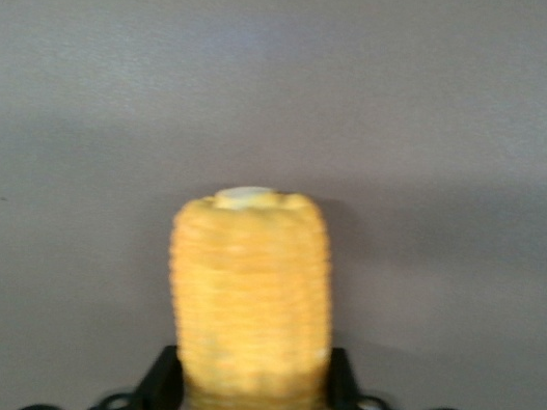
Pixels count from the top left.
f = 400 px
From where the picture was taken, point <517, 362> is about 151 mm away.
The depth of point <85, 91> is 153 mm.
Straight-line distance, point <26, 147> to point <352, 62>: 129 mm.
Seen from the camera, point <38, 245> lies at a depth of 166 mm.
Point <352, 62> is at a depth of 140 mm.
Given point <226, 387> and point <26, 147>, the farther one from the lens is point <26, 147>.
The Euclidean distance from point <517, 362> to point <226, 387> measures 114 mm.
